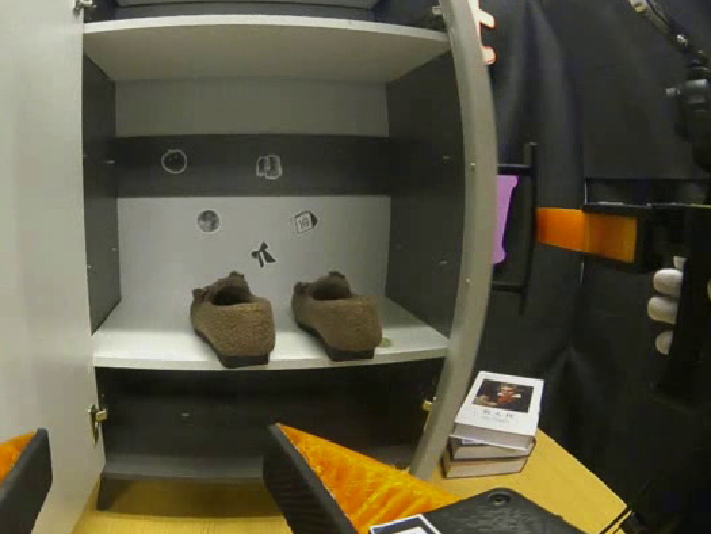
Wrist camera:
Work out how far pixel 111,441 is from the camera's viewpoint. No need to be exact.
0.49 meters
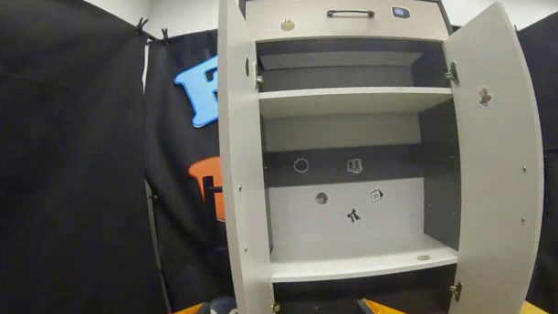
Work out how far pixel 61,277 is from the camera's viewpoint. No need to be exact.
0.60 meters
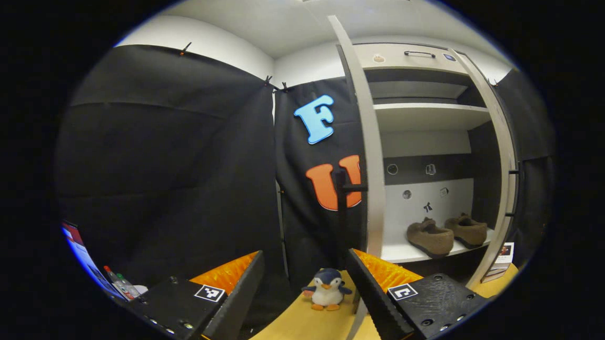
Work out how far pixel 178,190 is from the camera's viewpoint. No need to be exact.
0.50 meters
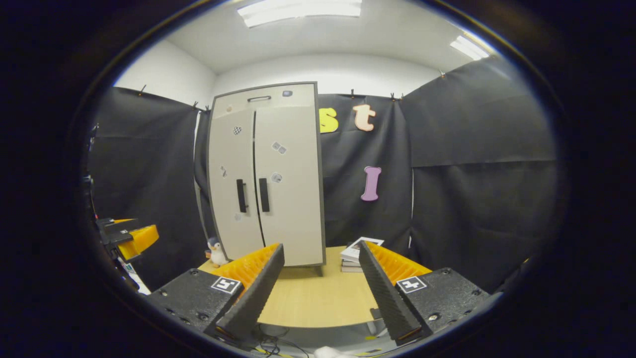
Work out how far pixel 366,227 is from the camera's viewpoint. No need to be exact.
1.17 meters
